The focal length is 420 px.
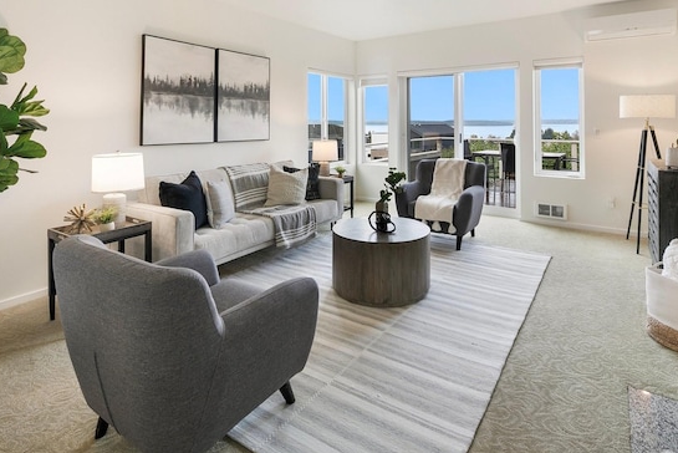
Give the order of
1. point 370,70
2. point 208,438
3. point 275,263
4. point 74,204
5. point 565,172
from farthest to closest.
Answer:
point 370,70 > point 565,172 > point 275,263 > point 74,204 > point 208,438

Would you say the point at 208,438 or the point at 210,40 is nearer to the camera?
the point at 208,438

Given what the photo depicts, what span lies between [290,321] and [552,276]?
2.84 meters

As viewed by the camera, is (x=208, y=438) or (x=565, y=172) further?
(x=565, y=172)

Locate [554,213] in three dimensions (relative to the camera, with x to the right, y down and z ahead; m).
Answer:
(2.86, -0.18, 5.53)

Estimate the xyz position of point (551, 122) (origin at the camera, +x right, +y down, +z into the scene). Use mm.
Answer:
(2834, -1385, 5513)

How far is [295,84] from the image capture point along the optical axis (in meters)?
5.68

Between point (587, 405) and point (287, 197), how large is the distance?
3.34 metres

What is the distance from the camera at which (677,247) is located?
8.56 feet

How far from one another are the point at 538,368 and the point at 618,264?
233 cm

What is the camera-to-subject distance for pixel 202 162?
4.56 m

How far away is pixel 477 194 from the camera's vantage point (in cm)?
451

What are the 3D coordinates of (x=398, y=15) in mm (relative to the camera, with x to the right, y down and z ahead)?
(752, -2652, 5229)

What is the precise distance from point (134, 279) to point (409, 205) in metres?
3.82

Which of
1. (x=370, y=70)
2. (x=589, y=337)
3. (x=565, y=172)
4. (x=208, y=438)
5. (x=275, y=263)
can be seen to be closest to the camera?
(x=208, y=438)

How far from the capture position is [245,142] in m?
5.04

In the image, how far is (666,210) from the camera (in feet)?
10.5

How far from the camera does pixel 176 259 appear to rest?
2178mm

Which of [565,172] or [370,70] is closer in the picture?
[565,172]

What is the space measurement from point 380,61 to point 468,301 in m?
4.77

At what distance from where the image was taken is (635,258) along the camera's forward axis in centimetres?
410

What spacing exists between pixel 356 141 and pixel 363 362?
211 inches

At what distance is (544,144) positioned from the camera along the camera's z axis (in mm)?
5634
